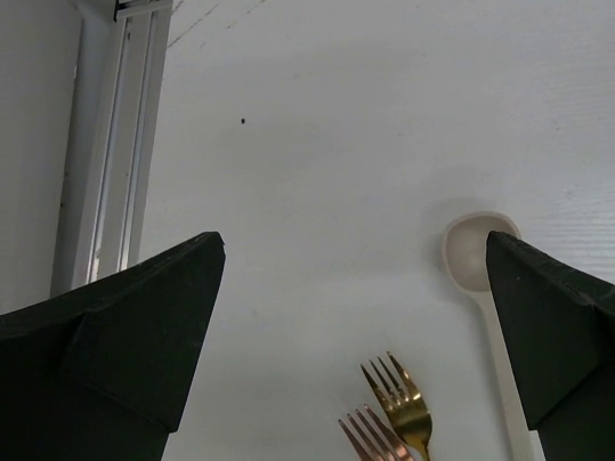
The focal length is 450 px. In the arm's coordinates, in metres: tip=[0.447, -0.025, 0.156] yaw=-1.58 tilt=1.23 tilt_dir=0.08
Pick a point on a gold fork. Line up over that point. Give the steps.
Gold fork: pixel (404, 406)
Where the gripper would land: (417, 288)
Offset right in the image ~ -0.009 m
Offset up in the image ~ -0.067 m
Image right, in the arm's axes = (cos(yaw), sin(yaw)) = (cos(-1.58), sin(-1.58)) = (-0.009, -1.000)
Image up, in the arm's axes = (-sin(yaw), cos(yaw)) = (1.000, -0.009)
Move = offset right * image right + offset up * image up = -0.009 * (-0.009, -1.000) + (-0.067) * (1.000, -0.009) = (-0.067, 0.010) m
Target = tip + move = (0.447, -0.025) + (-0.067, 0.010) = (0.380, -0.015) m
Distance to move = sqrt((-0.067)**2 + 0.010**2) = 0.068 m
Lined up already (within 0.02 m)? 0.068 >= 0.02, so no
